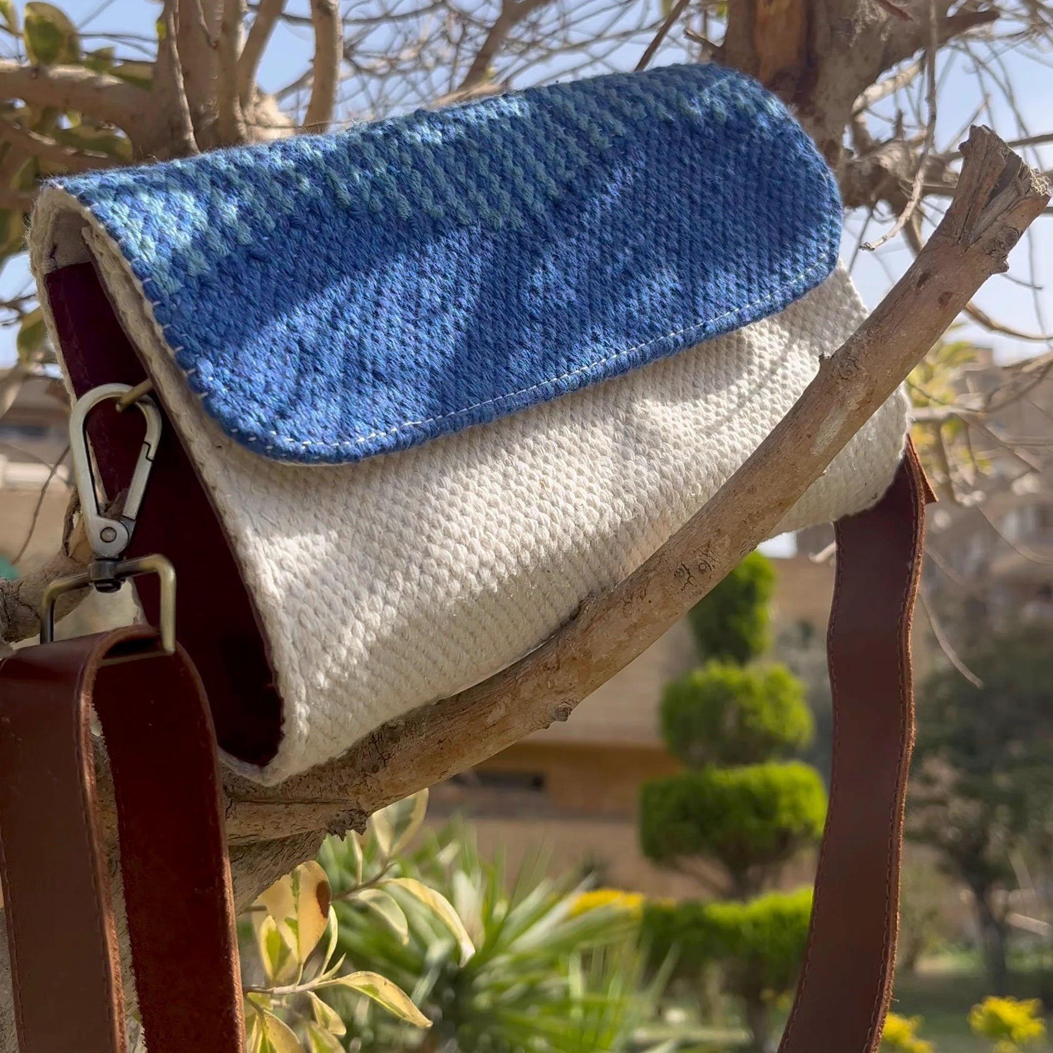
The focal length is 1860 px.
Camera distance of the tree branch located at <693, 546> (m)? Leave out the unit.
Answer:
0.498
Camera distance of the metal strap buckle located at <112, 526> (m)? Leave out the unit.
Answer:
0.443
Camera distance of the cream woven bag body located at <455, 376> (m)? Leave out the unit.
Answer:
0.490
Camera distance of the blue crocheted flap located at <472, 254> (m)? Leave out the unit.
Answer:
0.509
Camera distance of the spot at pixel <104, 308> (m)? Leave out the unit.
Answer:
0.470
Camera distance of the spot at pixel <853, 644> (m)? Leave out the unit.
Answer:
0.618
